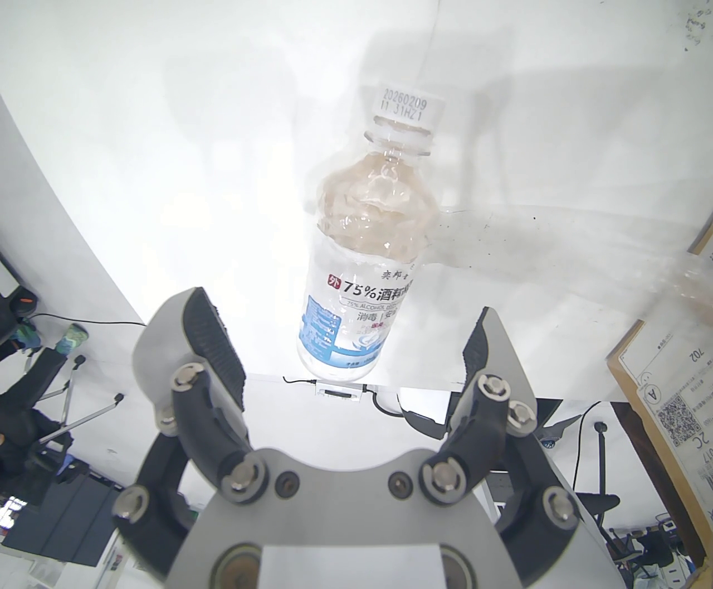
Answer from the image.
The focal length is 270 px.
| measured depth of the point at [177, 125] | 6 inches |
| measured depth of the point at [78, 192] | 7 inches |
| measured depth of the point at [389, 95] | 4 inches |
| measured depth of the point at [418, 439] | 68 inches |
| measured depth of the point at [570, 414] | 31 inches |
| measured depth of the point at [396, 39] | 5 inches |
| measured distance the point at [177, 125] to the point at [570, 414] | 44 inches |
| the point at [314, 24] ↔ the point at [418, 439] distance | 78 inches |
